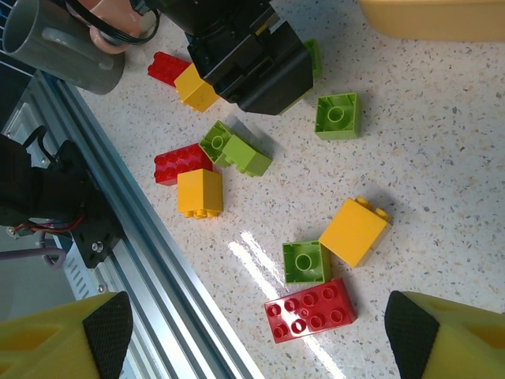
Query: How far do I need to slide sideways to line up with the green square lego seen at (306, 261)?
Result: right 1.5 inches
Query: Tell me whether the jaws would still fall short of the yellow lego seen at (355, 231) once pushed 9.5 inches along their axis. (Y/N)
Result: N
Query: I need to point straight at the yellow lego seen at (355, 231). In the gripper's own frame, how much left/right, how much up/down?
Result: right 2.7 inches / down 1.8 inches
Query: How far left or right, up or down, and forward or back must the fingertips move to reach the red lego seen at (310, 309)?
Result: right 1.6 inches / down 4.3 inches / forward 3.9 inches
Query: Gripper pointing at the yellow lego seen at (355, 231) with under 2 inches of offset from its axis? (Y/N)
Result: N
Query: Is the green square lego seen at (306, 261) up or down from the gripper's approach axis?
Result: down
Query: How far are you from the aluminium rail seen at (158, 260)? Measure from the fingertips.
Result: roughly 10.9 inches
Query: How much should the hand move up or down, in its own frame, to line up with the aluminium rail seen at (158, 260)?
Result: down 5.9 inches
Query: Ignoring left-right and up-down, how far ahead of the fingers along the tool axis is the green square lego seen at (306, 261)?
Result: roughly 4.9 inches
